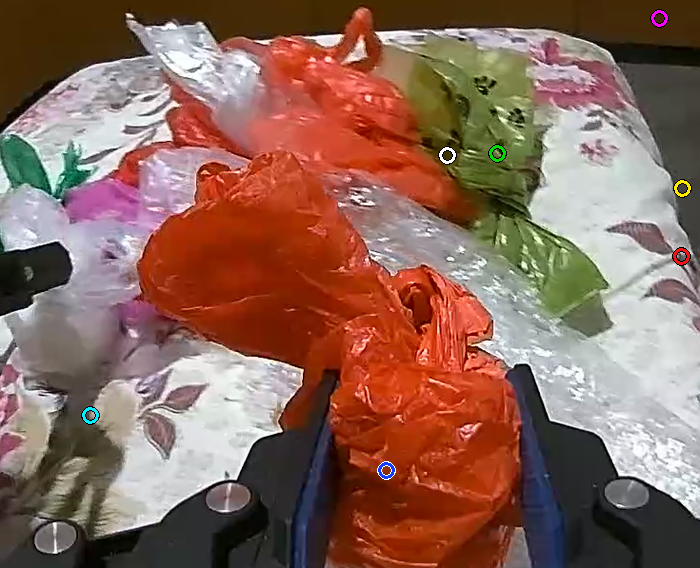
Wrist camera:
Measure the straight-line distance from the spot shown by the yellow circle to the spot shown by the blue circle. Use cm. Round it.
121
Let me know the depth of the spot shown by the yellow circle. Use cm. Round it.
107
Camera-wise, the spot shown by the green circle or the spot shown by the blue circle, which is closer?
spot shown by the blue circle
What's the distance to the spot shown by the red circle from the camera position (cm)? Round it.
25
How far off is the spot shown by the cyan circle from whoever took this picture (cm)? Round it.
23
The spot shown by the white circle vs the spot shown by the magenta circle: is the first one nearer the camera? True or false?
true
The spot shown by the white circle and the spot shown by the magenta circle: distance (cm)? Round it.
156
